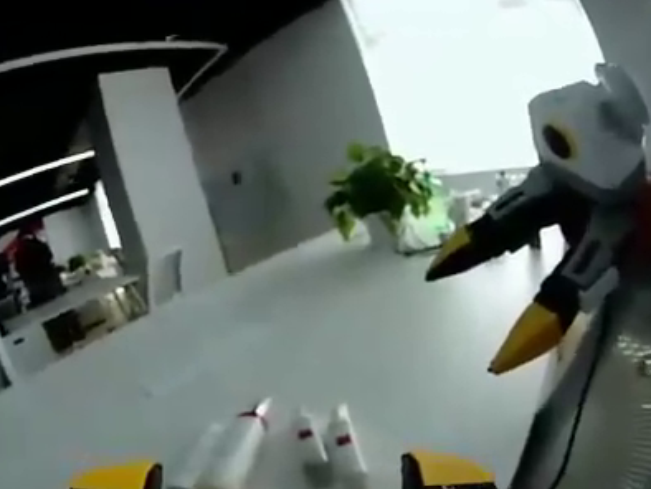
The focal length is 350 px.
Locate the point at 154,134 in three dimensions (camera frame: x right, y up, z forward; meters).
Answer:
(-1.453, 1.022, 2.730)

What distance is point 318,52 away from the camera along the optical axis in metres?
2.677

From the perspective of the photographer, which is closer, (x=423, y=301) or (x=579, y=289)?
(x=579, y=289)

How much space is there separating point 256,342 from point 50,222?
18.539 feet

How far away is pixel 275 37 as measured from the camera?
2.848 metres

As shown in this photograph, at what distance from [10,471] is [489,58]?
288.9 centimetres

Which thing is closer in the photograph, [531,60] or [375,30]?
[531,60]

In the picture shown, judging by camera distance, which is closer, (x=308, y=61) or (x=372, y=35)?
(x=372, y=35)

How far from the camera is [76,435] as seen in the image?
1.381 feet

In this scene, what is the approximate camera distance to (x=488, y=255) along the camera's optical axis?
0.810ft

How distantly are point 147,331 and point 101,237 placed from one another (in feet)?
16.329

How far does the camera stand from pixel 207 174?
3856 millimetres

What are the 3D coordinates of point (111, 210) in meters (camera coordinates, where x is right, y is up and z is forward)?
(-1.983, 0.387, 2.861)

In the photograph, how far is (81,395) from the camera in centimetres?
56.6

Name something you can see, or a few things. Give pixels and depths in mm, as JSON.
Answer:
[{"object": "white table", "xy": [288, 351], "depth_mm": 606}, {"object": "large white bottle", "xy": [232, 458], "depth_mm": 305}, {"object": "potted plant", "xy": [379, 187], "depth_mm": 1121}]

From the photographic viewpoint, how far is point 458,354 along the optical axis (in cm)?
46.9

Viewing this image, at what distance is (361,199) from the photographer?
3.755 feet

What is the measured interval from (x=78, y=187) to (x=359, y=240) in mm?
5528
